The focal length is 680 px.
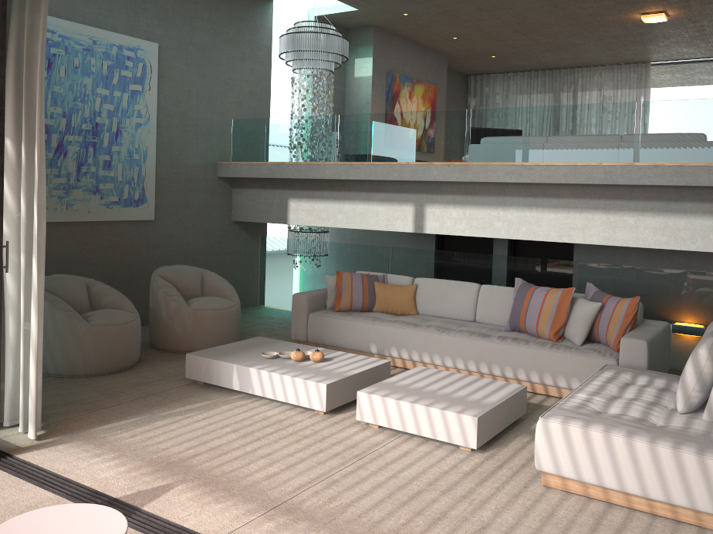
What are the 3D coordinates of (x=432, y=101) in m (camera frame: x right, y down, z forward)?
(1.40, -3.06, 12.37)

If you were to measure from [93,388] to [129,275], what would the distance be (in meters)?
2.47

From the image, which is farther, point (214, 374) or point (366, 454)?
point (214, 374)

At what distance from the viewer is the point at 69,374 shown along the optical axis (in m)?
5.81

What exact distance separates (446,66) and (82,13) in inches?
296

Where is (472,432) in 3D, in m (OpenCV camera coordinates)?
(0.73, 1.03, 4.34)

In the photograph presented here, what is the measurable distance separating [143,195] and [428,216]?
3.26m

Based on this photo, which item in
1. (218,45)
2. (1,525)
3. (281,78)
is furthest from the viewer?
(281,78)

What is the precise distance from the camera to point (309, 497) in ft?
12.2

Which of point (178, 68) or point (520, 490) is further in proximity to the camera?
point (178, 68)

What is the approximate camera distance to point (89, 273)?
24.2 ft

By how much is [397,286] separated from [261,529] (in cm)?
396

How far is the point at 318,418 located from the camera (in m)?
4.99

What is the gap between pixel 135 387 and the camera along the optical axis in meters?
5.62

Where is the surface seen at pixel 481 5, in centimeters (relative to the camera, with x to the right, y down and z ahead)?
(175, -365, 921)

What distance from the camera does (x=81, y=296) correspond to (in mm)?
6259

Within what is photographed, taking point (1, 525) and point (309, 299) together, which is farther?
point (309, 299)

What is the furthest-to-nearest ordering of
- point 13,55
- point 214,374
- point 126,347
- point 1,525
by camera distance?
1. point 126,347
2. point 214,374
3. point 13,55
4. point 1,525

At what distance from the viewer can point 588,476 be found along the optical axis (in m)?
3.73

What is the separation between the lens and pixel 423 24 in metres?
10.4

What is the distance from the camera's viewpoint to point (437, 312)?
6.92 m

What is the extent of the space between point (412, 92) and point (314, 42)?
246cm

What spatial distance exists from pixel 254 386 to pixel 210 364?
1.59 ft
